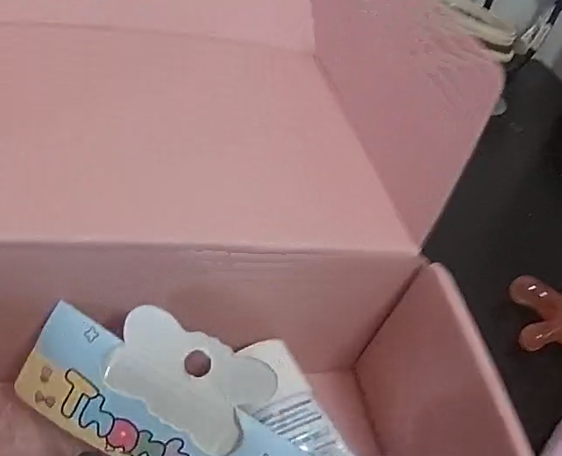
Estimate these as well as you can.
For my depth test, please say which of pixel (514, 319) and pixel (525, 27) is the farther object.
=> Pixel (525, 27)
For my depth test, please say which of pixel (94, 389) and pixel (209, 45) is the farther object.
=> Pixel (209, 45)
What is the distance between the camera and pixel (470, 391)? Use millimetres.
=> Roughly 172 millimeters
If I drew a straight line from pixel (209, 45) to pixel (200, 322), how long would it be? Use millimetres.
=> Roughly 109 millimeters
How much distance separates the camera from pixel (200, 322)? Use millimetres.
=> Roughly 187 millimeters
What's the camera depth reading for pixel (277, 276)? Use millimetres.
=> Roughly 184 millimeters
